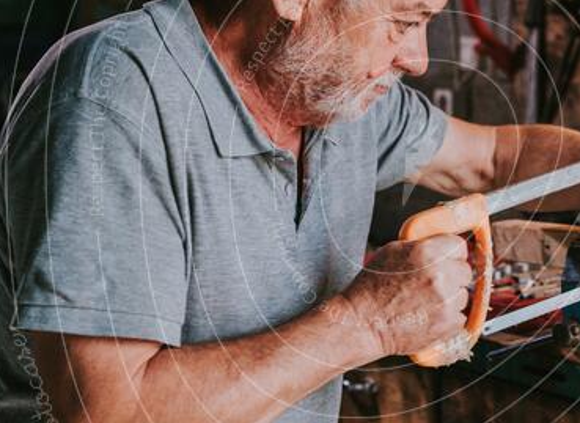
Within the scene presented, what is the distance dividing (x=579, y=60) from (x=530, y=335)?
87 centimetres

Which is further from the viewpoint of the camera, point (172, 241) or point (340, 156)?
point (340, 156)

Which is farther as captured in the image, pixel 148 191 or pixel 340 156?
pixel 340 156

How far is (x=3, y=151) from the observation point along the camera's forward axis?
1.18 meters

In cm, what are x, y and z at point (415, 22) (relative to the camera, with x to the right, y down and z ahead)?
(15, -23, 125)

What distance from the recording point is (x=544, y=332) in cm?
159

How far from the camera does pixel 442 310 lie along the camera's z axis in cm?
115

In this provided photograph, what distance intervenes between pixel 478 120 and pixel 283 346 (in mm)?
1518

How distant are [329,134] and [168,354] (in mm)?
398

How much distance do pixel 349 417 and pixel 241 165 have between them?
0.86 m

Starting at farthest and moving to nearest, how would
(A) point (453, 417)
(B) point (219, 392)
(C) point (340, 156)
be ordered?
1. (A) point (453, 417)
2. (C) point (340, 156)
3. (B) point (219, 392)

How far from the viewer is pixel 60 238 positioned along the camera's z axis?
1.08 m

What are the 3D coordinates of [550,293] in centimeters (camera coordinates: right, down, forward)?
(45, 14, 178)

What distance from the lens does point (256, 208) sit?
1.27 metres

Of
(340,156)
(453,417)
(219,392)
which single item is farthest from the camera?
(453,417)

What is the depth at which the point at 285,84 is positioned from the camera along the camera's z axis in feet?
4.20

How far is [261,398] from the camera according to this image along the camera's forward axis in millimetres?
1141

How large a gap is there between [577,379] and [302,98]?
603mm

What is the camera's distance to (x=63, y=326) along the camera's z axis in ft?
3.49

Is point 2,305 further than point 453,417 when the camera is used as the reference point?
No

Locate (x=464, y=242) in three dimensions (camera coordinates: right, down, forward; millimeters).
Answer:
(197, 36, 1164)

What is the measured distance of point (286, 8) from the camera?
1.24 m

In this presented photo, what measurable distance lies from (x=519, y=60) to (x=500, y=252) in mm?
860
